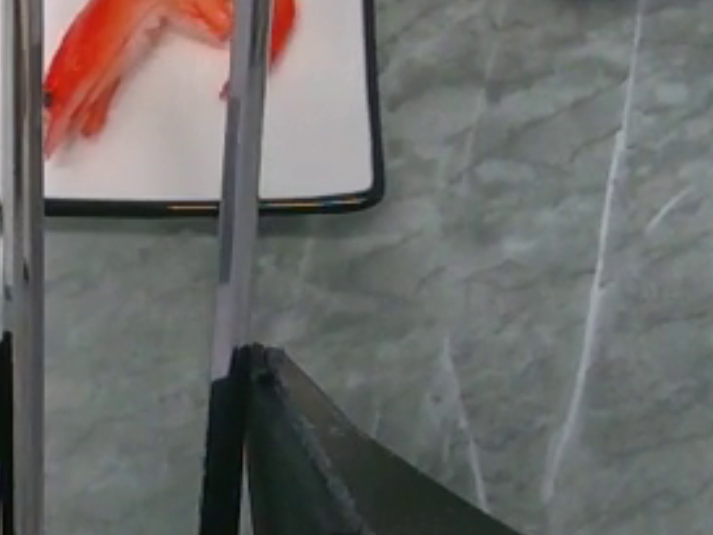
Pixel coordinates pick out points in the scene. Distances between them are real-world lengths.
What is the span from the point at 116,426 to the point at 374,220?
84 mm

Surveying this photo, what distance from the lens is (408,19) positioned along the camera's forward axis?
276 millimetres

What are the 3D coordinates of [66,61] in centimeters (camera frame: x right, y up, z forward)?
(-6.5, 4.7, 22.4)

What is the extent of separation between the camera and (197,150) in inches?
9.30

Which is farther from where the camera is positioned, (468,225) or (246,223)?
(468,225)

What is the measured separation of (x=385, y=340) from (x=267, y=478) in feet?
0.499

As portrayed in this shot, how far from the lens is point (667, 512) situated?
0.942 ft

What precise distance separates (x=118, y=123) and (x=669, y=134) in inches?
6.01

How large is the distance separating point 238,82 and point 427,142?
0.058m

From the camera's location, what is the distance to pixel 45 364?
0.239 m

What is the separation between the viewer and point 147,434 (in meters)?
0.246

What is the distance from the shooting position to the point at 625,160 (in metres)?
0.292

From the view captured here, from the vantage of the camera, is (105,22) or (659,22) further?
(659,22)

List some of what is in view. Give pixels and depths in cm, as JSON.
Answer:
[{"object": "shrimp", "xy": [163, 1], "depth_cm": 23.3}]

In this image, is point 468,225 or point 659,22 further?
point 659,22

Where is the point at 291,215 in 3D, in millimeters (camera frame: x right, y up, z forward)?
(-17, 13, 262)

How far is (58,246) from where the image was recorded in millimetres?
242

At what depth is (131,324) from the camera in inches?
9.71
